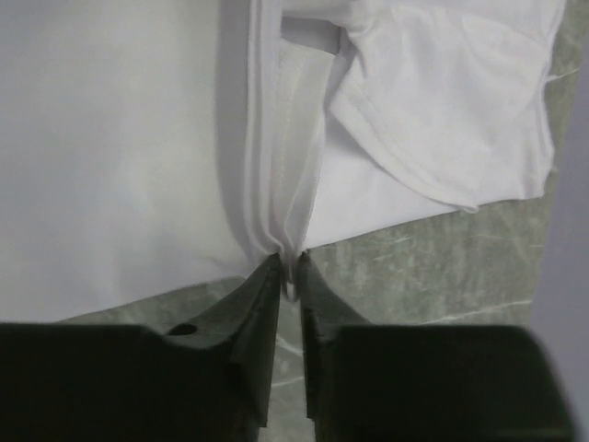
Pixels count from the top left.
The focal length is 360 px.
What is the distance between the camera and the surface at (x=409, y=168)?
0.234 m

What is the distance between the camera and the surface at (x=427, y=244)?
0.272 m

What is the distance between the camera and the surface at (x=551, y=261)?
0.382 m

